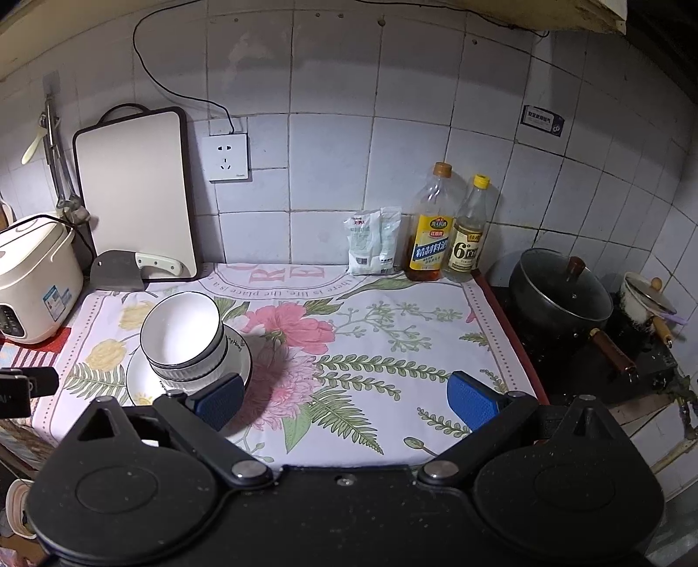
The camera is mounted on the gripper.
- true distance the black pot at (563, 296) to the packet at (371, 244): 421 mm
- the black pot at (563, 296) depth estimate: 562 mm
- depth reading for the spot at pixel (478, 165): 586 mm
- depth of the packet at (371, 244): 654 mm
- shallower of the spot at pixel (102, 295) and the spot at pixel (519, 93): The spot at pixel (519, 93)
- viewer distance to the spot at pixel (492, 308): 655 mm
